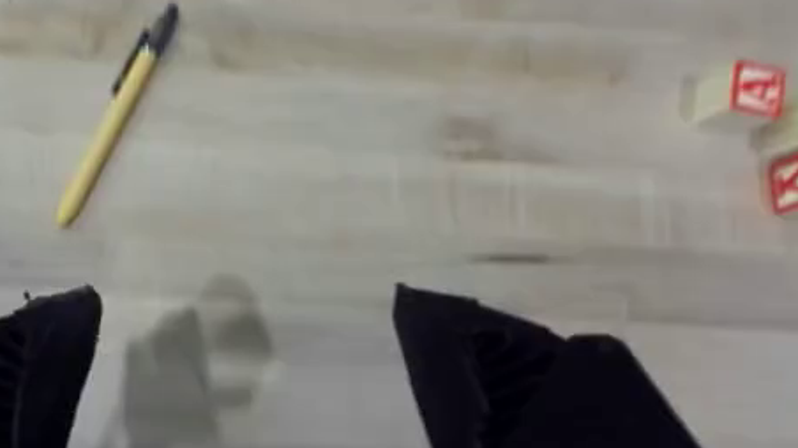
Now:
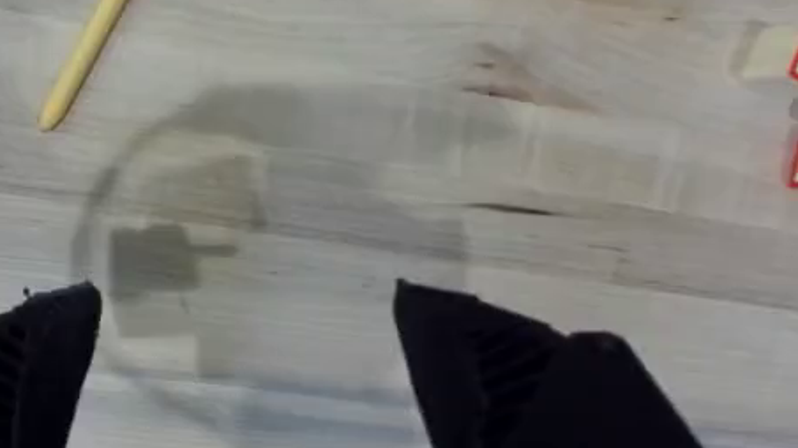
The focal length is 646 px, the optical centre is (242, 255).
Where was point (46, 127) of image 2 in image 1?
[63, 223]
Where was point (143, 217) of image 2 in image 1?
[156, 300]
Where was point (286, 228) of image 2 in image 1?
[296, 298]
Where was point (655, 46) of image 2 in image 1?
[606, 104]
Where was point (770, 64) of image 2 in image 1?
[713, 104]
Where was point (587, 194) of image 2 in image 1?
[580, 239]
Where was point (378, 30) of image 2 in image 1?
[354, 115]
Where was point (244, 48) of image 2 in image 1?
[237, 141]
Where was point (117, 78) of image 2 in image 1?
[125, 177]
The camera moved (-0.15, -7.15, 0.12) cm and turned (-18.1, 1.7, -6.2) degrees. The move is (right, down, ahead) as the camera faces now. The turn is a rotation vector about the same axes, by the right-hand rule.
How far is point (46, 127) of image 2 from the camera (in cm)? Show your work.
Same point in image 1: (63, 223)
Lens distortion: small
With the camera's turn undone = (63, 223) rotated by (18.1, -1.7, 6.2) degrees = (44, -16)
Disparity in y = -16 - 127 = -143 px
Pixels from centre = -16 - 255 = -271 px
Depth = (focal length · move down - pixels from centre · move ahead) / disparity = (646 · (-7.15) - (-271) · 0.12) / (-143) = (-4618.9 - (-32.52)) / (-143) = -4586.38 / (-143) = 32.1 cm
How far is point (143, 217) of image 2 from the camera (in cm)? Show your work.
Same point in image 1: (156, 300)
Lens distortion: small
With the camera's turn undone = (156, 300) rotated by (18.1, -1.7, 6.2) degrees = (140, 81)
Disparity in y = 81 - 217 = -136 px
Pixels from centre = 81 - 255 = -174 px
Depth = (focal length · move down - pixels from centre · move ahead) / disparity = (646 · (-7.15) - (-174) · 0.12) / (-136) = (-4618.9 - (-20.88)) / (-136) = -4598.02 / (-136) = 33.8 cm
